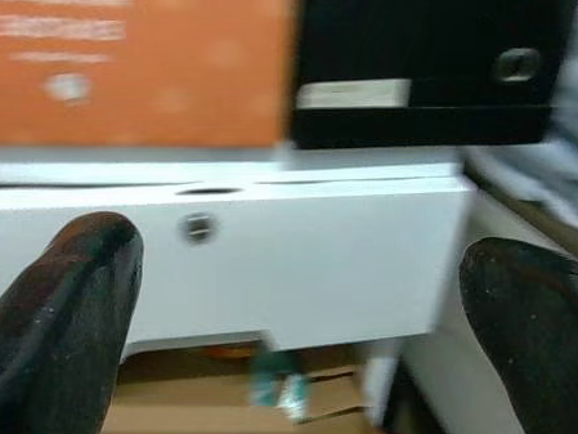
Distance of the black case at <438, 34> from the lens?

0.343 meters

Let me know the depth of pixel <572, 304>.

0.071 meters

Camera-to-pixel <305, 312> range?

0.429 meters

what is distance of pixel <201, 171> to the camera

0.373 meters

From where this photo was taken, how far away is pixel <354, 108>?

0.358 meters

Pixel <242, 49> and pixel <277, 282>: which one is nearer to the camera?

pixel <242, 49>

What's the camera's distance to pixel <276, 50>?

0.333 meters

